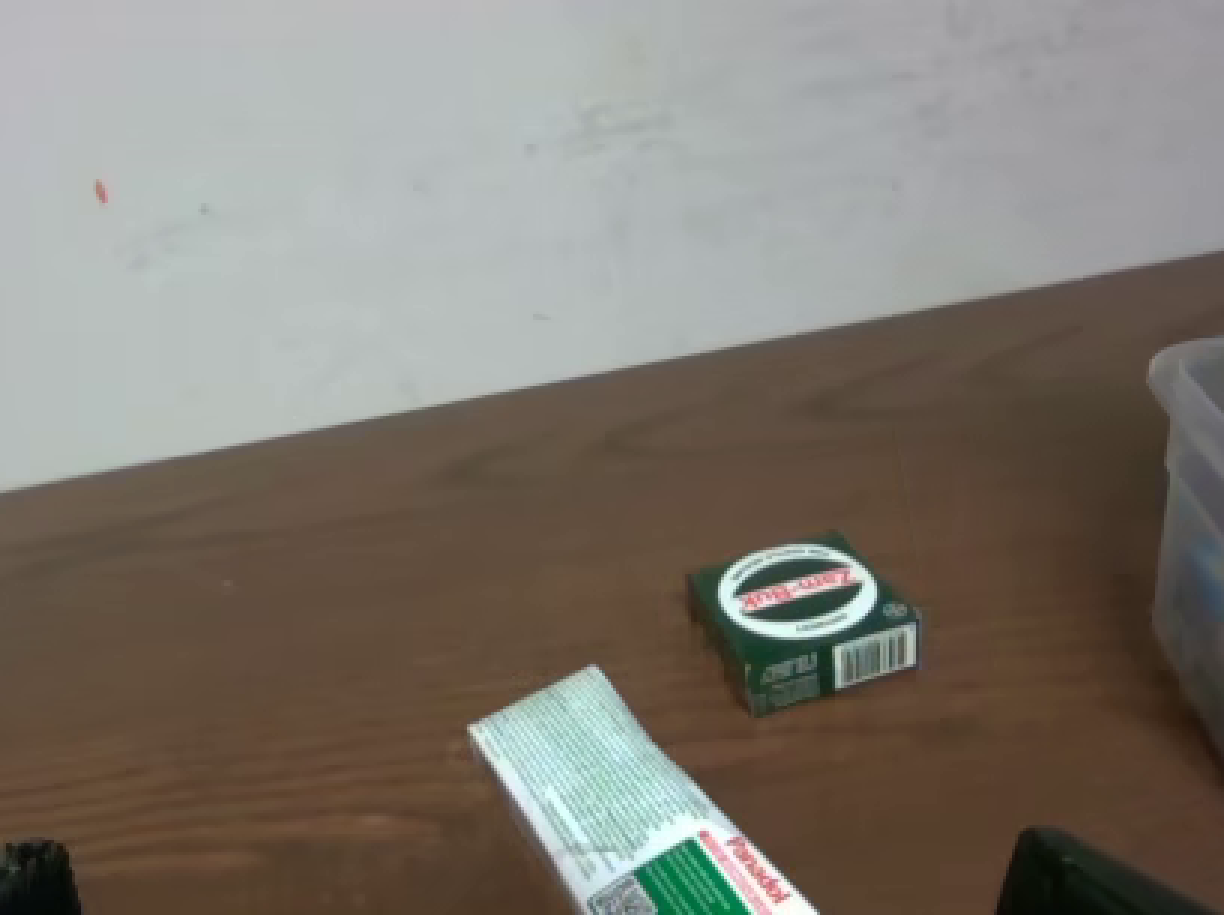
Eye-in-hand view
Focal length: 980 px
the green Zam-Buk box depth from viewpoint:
34 cm
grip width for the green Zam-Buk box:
7 cm
